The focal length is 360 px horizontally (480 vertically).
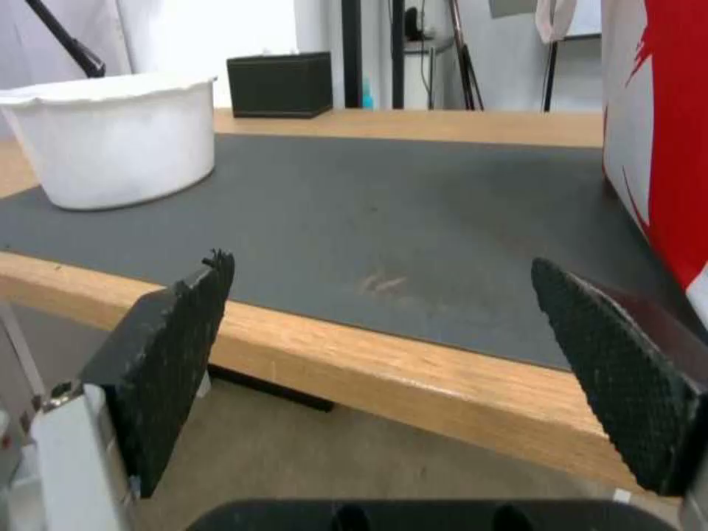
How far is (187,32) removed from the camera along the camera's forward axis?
3.105 feet

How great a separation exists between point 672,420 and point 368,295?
0.634ft

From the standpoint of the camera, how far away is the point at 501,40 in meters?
2.607

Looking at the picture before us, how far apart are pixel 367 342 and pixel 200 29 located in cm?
95.5

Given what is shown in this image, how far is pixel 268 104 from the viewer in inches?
30.86

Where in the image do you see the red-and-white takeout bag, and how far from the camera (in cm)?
(652,111), 21.1 cm

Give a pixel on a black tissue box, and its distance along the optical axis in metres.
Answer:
(279,82), 0.761 metres

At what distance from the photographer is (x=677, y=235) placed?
0.204 metres

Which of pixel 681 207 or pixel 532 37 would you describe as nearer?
pixel 681 207

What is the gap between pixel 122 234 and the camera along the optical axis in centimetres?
35.0

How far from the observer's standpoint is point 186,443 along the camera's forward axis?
3.811 ft

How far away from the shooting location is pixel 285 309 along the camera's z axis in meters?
0.249

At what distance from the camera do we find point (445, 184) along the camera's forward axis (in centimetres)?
41.0

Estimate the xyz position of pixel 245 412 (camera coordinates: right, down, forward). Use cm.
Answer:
(-37.9, 38.3, 124.9)

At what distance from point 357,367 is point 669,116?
20.5cm

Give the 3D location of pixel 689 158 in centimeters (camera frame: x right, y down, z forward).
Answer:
(17.8, -4.3, 19.0)

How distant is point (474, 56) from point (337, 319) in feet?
9.466

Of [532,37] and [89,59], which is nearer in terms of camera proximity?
[89,59]

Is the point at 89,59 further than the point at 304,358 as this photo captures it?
Yes
